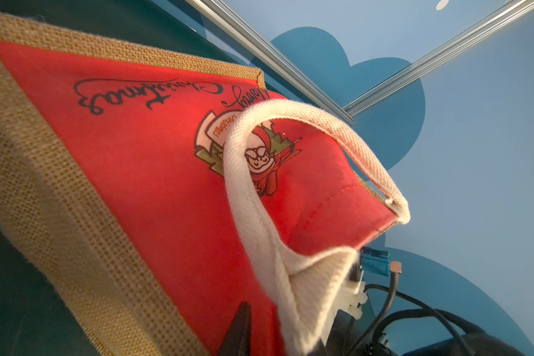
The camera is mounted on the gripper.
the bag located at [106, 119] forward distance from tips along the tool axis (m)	0.06
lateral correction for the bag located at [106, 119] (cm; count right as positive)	-10
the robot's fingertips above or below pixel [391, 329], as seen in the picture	above
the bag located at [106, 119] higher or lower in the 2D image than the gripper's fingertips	higher
